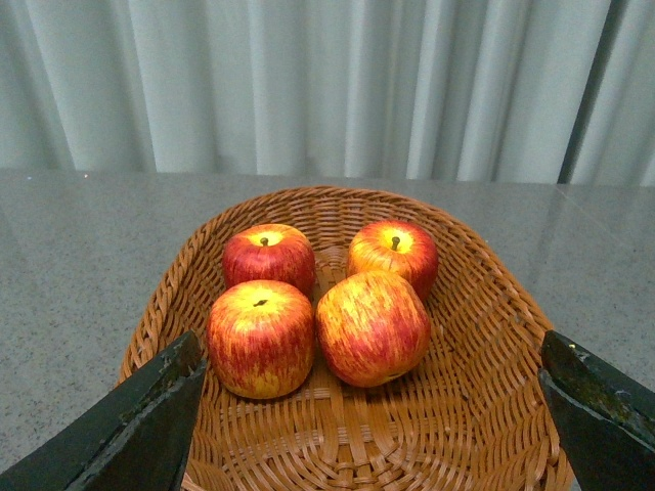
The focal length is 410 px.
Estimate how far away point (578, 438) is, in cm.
8.3
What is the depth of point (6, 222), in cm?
49.1
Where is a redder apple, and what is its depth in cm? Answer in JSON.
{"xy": [260, 324], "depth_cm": 22.9}
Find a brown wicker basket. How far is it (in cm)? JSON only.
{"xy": [463, 423], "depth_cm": 24.2}
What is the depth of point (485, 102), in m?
0.59
